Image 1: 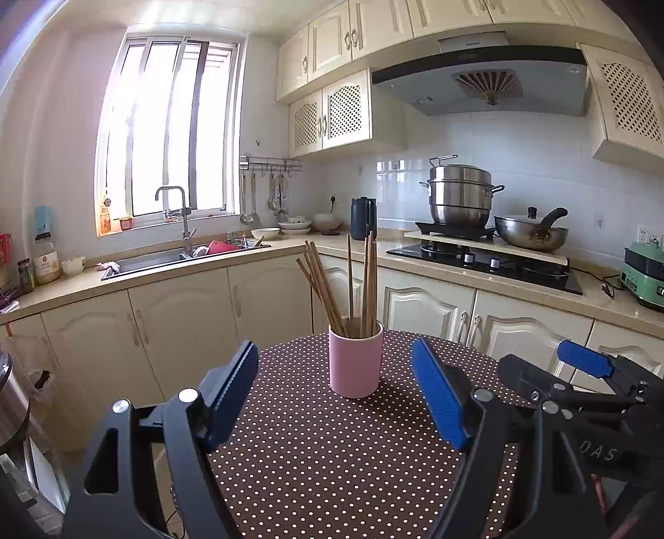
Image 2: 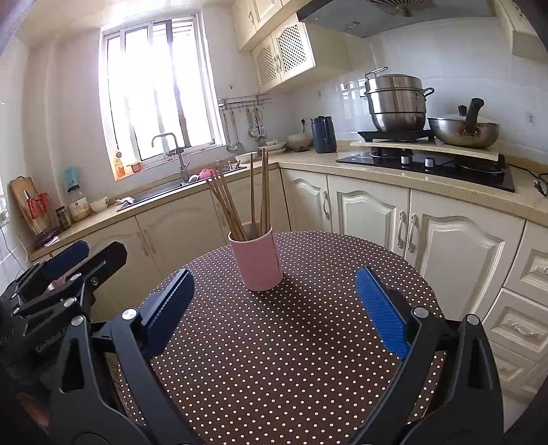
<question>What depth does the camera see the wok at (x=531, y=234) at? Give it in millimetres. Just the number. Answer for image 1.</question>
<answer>657</answer>
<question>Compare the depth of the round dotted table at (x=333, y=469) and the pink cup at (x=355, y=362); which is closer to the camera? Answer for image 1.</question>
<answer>round dotted table</answer>
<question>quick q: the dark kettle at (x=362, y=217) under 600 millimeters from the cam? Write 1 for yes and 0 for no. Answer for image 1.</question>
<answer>0</answer>
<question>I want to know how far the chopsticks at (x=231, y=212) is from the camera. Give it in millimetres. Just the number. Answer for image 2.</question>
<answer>395</answer>
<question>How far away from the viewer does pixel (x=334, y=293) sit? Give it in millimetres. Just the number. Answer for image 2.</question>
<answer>339</answer>
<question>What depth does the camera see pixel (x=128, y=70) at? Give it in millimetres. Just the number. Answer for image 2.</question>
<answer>1144</answer>
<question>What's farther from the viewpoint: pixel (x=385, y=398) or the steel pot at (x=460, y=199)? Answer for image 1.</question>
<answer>steel pot at (x=460, y=199)</answer>
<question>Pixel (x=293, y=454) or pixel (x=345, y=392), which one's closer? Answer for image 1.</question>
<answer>pixel (x=293, y=454)</answer>
